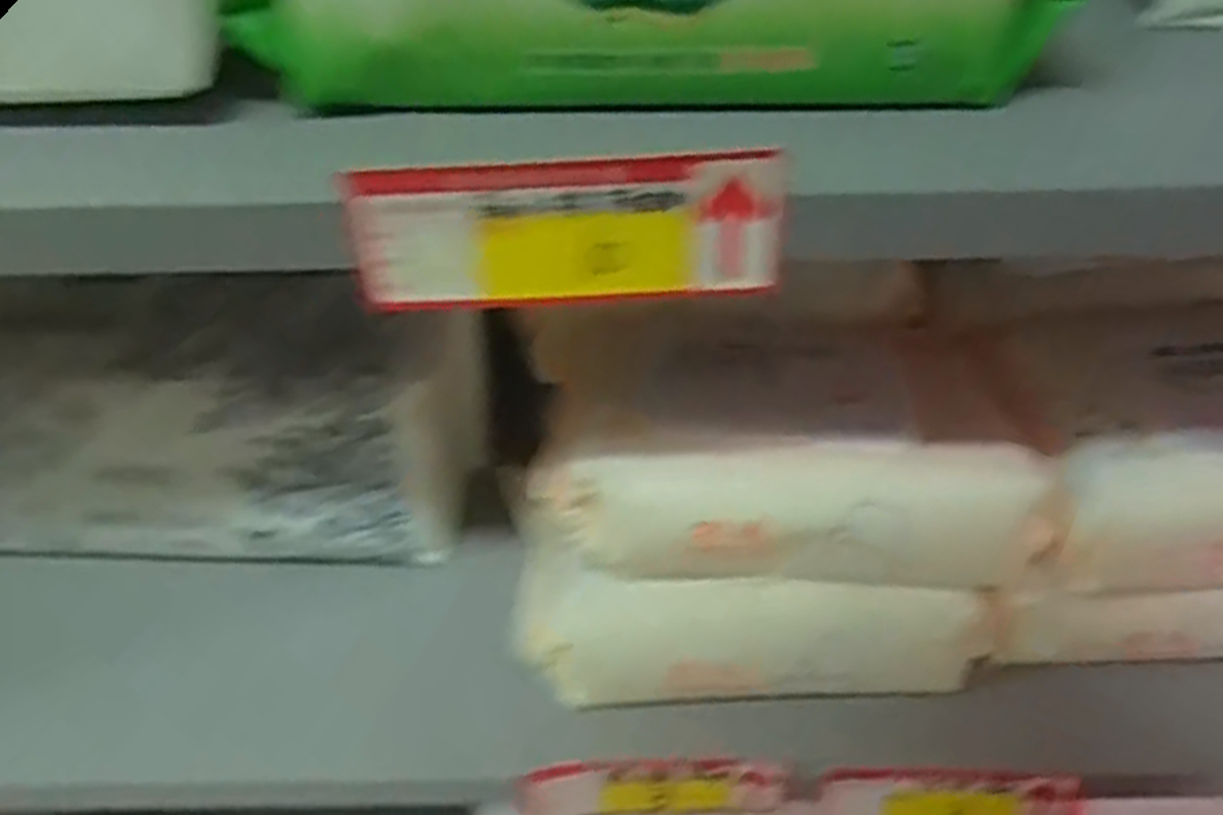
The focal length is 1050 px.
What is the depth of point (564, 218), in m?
0.223
